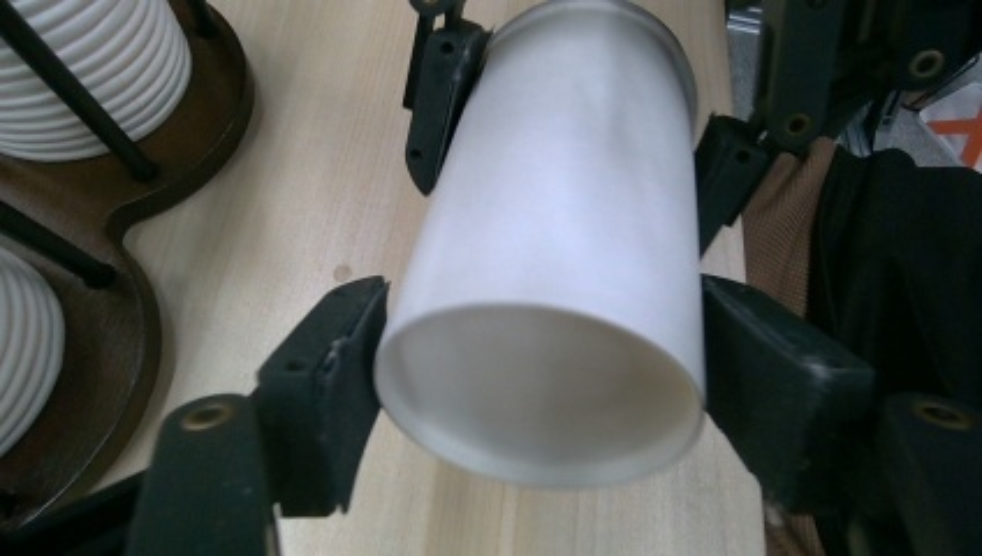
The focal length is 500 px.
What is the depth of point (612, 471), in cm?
8.0
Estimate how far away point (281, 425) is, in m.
0.06
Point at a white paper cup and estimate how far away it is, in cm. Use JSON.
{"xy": [540, 360], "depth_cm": 6.7}
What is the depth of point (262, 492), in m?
0.05
